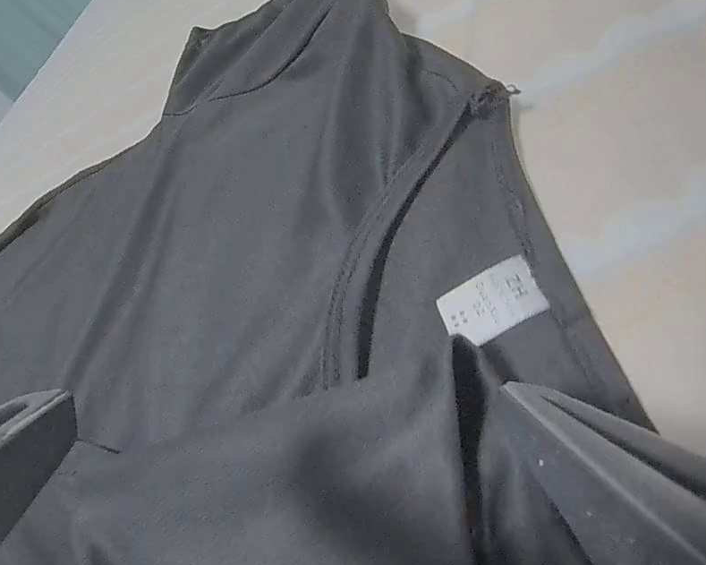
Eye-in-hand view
Which has the larger distance to the camera, the spot at pixel (x=501, y=516) or the spot at pixel (x=399, y=369)?
The spot at pixel (x=399, y=369).
How far back from the lens is the spot at pixel (x=662, y=66)?
14.7 cm.
Please tell me the depth of the spot at pixel (x=295, y=155) as seen from the camera.
21.8 cm.
Please tell me the depth of the spot at pixel (x=276, y=262) as seen from the camera.
19.5 cm.
